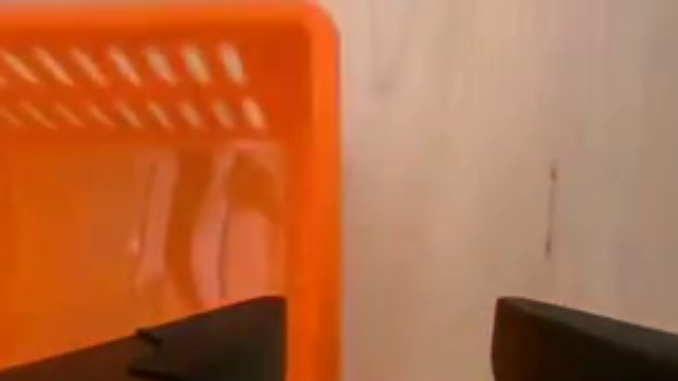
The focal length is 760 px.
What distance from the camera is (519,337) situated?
9.5cm

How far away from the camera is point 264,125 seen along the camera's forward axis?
17.6cm

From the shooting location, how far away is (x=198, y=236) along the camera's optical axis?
18.2cm

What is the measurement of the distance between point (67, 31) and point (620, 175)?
0.13 m

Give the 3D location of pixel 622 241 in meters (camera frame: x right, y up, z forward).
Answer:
(0.068, -0.012, 0.184)

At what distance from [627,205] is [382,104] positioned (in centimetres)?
6.4

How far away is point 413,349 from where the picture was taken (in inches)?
7.14

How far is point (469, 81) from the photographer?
0.19 m

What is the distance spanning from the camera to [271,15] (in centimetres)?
13.3

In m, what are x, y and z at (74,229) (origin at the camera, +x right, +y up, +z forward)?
(-0.064, -0.009, 0.183)

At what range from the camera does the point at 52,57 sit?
0.15m

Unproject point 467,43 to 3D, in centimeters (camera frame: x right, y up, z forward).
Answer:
(3.2, 3.6, 18.9)

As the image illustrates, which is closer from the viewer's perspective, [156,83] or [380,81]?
[156,83]

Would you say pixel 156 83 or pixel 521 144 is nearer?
pixel 156 83

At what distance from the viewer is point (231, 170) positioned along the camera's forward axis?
7.24 inches

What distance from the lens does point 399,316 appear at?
0.18 metres

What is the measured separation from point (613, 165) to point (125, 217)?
0.12 m

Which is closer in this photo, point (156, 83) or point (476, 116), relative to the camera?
point (156, 83)

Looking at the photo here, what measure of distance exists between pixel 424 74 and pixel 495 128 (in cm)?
2.2

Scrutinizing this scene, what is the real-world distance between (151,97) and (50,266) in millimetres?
51

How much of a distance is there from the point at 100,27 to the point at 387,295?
90 mm
